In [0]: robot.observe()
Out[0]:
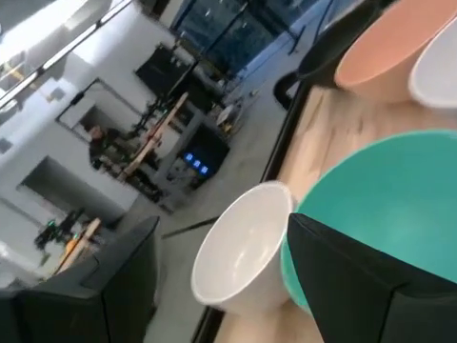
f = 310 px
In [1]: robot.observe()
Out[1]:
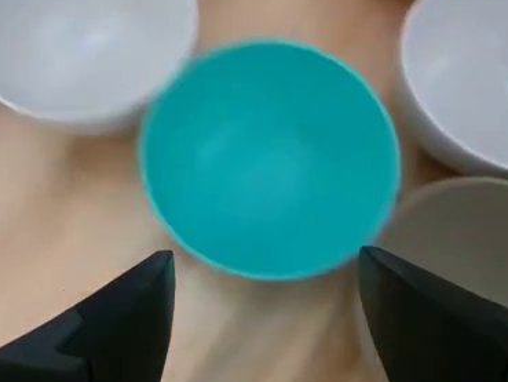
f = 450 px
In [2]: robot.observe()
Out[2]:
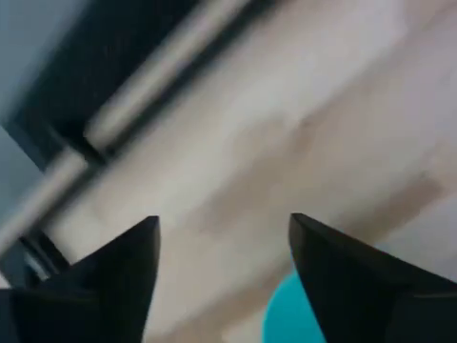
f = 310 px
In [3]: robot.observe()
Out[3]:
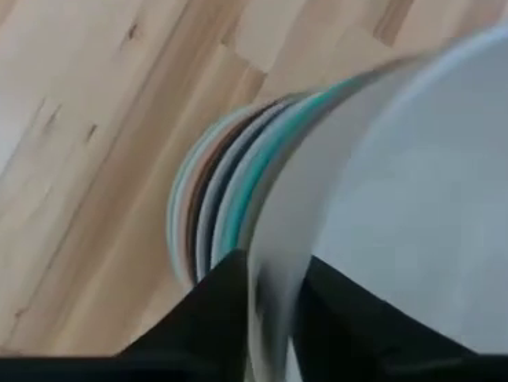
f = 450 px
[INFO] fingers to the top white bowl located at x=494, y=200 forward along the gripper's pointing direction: 5.1 centimeters
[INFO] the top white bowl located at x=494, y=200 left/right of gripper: Right
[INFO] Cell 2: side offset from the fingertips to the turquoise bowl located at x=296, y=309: Right: 8.2 centimeters
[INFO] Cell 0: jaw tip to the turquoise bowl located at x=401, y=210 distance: 21.4 centimeters
